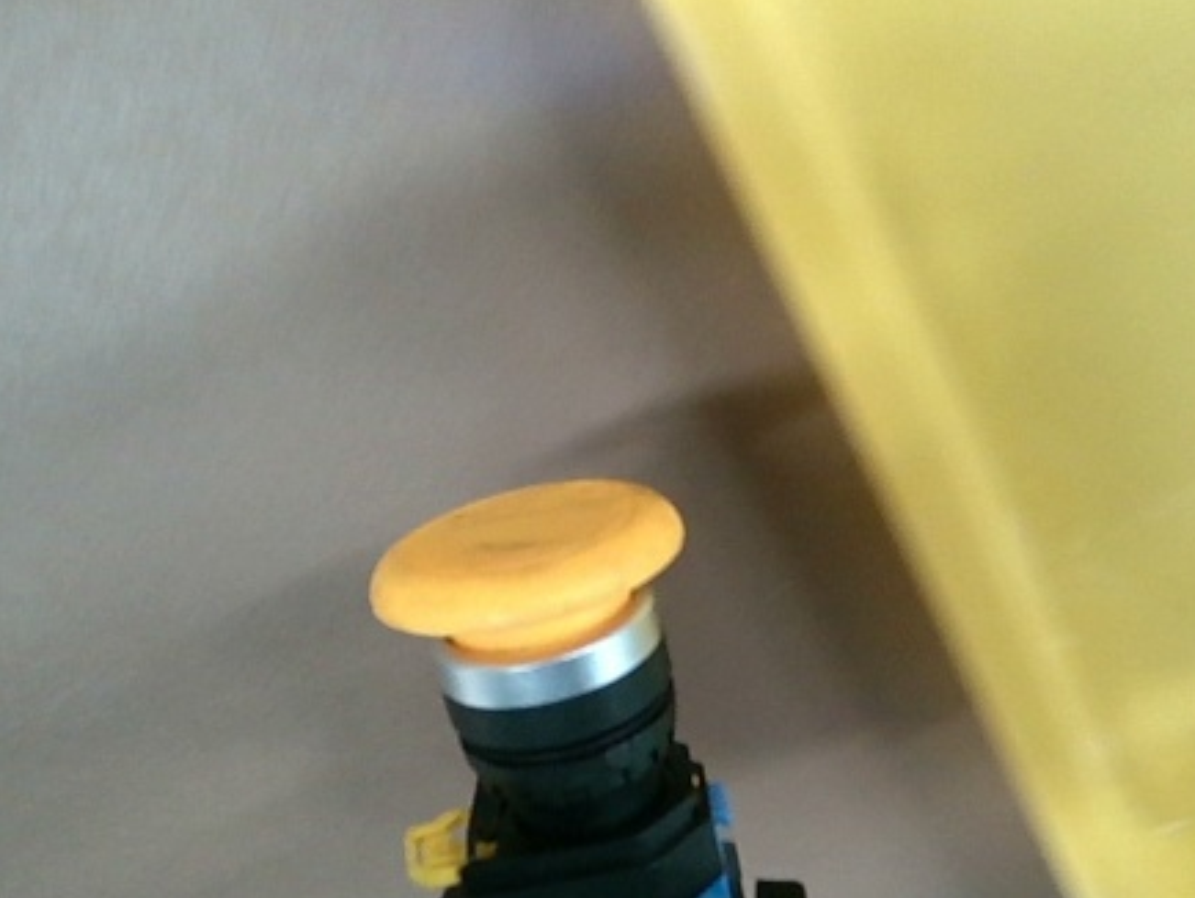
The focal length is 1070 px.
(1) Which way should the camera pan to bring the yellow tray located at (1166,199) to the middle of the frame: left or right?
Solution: right
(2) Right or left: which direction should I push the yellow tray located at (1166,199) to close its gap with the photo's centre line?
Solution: left
